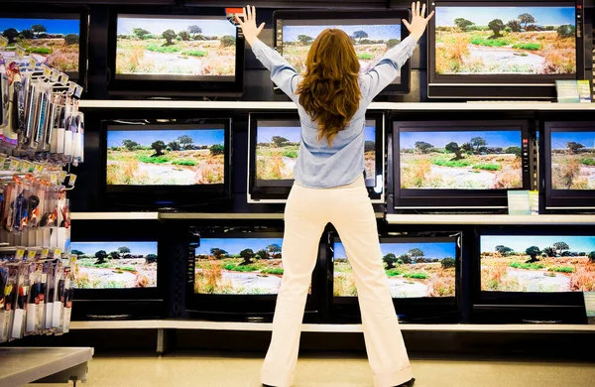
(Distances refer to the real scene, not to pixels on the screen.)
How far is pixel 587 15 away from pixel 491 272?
177cm

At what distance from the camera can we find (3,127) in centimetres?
179

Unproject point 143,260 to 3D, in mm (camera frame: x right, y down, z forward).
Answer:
(-884, 384, 3580)

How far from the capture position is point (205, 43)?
145 inches

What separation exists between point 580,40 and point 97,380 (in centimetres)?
316

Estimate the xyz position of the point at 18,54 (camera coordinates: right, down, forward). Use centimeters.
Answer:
(-91, -45, 203)

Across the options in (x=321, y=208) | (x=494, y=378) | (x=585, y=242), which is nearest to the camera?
(x=321, y=208)

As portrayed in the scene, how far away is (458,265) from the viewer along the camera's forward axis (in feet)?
11.5

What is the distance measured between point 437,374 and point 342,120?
1.39 m

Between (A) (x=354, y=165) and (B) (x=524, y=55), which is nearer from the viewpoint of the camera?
(A) (x=354, y=165)

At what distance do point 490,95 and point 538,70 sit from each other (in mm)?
310

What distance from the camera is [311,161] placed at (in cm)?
252

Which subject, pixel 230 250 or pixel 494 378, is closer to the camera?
pixel 494 378

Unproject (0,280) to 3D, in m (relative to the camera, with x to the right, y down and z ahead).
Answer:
(-0.87, 0.25, 1.83)

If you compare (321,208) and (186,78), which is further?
(186,78)

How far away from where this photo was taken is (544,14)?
3.63 metres

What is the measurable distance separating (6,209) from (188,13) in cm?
213

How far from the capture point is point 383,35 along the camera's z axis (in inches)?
143

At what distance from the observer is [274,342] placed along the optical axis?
2.48 m

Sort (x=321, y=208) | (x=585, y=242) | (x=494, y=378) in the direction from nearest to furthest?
(x=321, y=208)
(x=494, y=378)
(x=585, y=242)

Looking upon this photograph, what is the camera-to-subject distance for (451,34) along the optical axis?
11.9 ft

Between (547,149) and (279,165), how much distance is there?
5.06 feet

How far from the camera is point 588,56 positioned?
12.7ft
